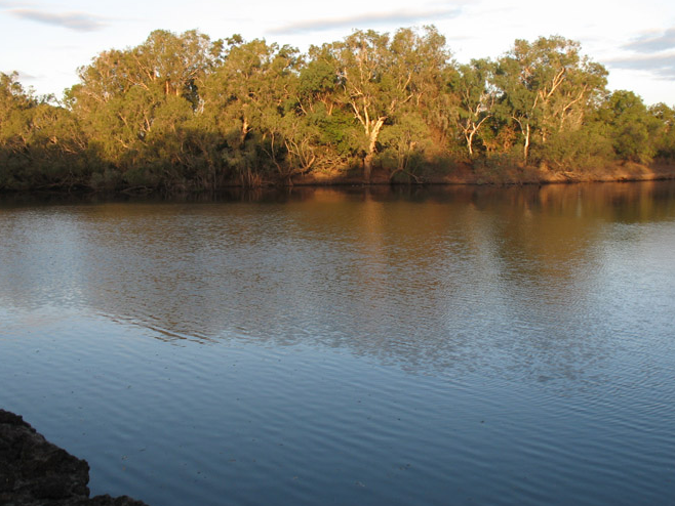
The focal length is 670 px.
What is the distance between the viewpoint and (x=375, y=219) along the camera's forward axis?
34.1 metres

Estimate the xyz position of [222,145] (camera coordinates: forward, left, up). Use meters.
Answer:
(59.27, 10.17, 9.46)

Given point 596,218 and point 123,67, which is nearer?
point 596,218

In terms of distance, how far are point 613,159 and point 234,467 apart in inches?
2748

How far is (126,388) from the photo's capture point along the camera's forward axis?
10.1 m

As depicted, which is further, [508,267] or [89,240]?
[89,240]

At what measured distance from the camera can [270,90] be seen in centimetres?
5985

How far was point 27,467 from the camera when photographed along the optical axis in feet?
18.6

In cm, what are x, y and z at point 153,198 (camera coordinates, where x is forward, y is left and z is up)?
(5217, 1425, 425)

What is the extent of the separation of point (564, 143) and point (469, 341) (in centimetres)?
5484

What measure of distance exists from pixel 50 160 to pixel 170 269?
4465cm

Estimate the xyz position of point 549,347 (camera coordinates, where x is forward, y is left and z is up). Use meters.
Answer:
(11.81, -3.80, -1.70)

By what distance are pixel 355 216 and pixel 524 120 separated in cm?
3429

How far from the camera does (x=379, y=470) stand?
728 cm

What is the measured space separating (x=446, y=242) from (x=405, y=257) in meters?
3.95

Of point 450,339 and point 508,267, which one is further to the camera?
point 508,267

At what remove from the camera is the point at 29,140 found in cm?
5992

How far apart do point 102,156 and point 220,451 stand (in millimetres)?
54840

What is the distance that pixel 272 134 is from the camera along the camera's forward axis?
59.5 meters

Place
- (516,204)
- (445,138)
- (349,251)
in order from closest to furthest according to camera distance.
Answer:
(349,251)
(516,204)
(445,138)

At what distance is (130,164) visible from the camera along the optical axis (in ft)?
189

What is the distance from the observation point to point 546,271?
19.1 m

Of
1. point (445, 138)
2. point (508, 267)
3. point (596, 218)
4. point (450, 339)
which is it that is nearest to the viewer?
point (450, 339)
